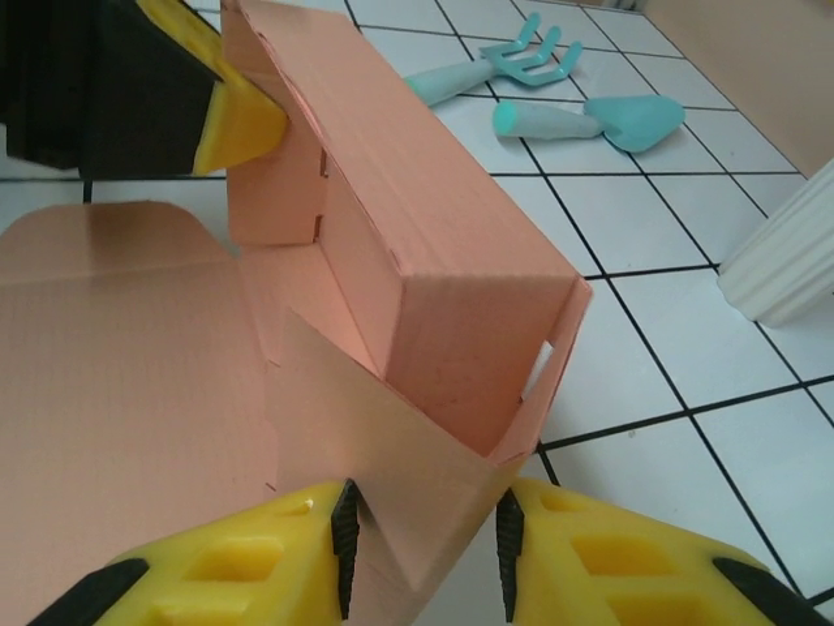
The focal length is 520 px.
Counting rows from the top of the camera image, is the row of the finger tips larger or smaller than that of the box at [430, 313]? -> larger
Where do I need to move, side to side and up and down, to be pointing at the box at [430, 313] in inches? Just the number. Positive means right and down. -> [+0.0, -1.3]
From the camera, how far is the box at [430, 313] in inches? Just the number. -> 3.5
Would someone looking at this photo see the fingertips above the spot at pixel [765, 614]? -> yes
